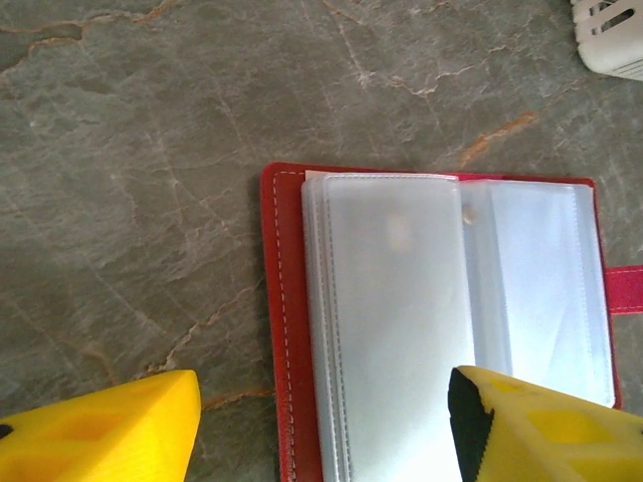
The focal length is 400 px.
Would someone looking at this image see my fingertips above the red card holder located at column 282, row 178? no
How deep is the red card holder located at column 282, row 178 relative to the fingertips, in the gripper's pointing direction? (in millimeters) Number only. 38
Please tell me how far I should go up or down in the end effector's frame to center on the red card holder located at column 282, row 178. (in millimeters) up by 40
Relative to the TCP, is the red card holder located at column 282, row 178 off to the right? no
